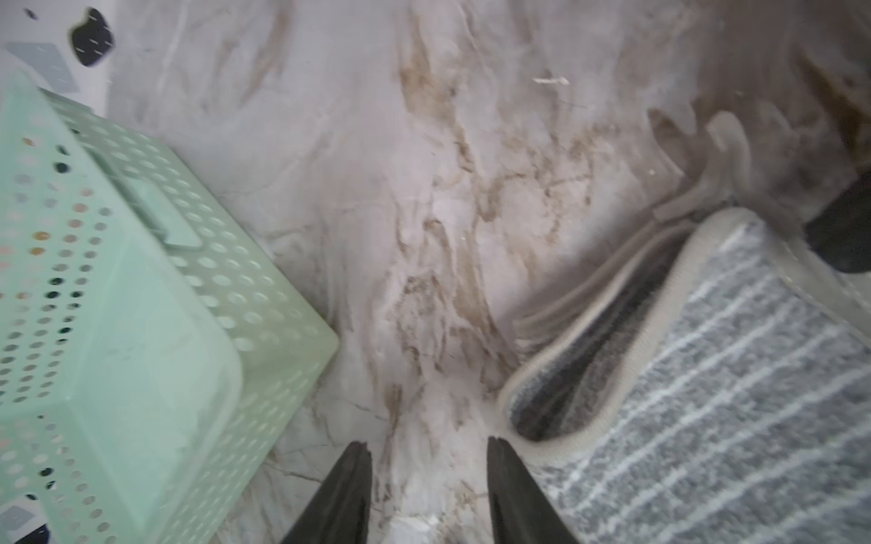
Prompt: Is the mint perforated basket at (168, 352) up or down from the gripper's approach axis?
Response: down

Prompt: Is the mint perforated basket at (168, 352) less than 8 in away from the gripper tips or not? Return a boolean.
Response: false

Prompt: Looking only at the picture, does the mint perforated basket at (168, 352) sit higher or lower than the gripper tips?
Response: higher

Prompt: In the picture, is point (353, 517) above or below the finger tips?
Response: below

